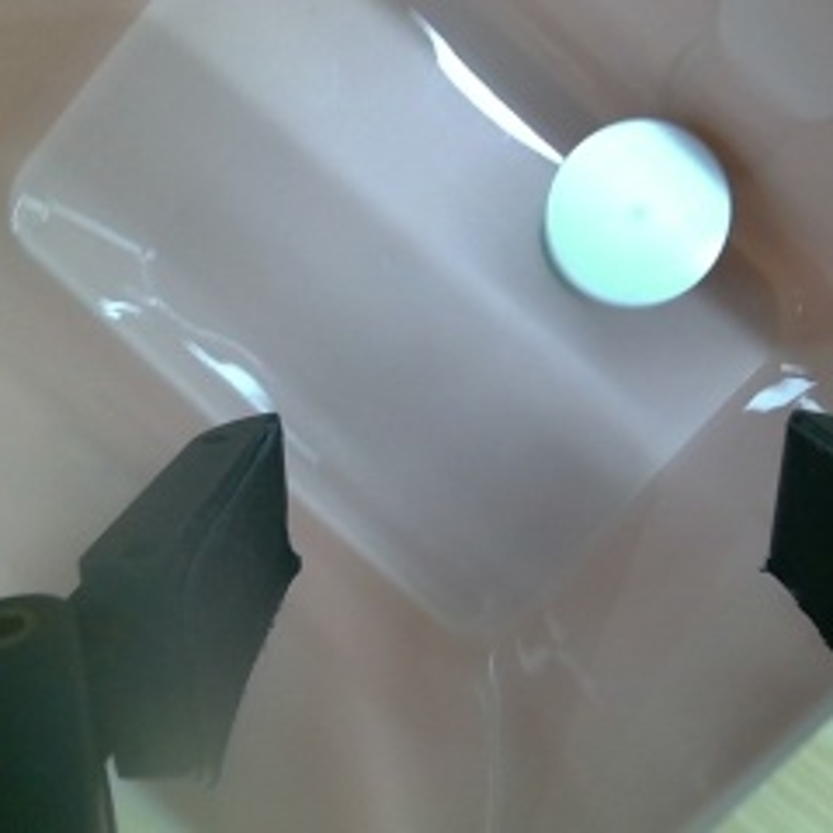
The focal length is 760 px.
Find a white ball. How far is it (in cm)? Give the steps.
Location: (640, 189)
Edge pixels: (570, 282), (702, 149)
Apparent size = √((702 − 570)² + (282 − 149)²) = 187 px
Actual size ≈ 4.0 cm
Depth = focal length × actual size ÷ apparent size = 760 × 4.0 ÷ 187 = 16.3 cm
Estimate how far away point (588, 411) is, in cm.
22.7
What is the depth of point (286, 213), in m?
0.23
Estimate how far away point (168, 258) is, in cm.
22.9
